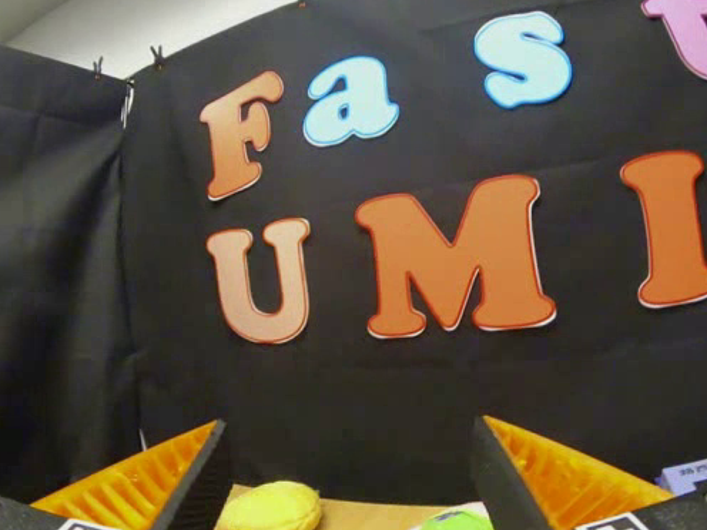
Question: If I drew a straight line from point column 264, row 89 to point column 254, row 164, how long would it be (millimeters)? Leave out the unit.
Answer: 245

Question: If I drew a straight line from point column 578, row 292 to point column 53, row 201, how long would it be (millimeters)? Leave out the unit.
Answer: 1323

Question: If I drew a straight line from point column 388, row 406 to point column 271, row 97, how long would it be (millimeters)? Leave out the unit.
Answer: 894

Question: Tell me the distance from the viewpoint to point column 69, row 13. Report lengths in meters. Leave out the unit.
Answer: 2.169

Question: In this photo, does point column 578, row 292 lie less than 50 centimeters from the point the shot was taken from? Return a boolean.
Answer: False

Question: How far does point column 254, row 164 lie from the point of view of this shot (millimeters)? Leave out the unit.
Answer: 1116

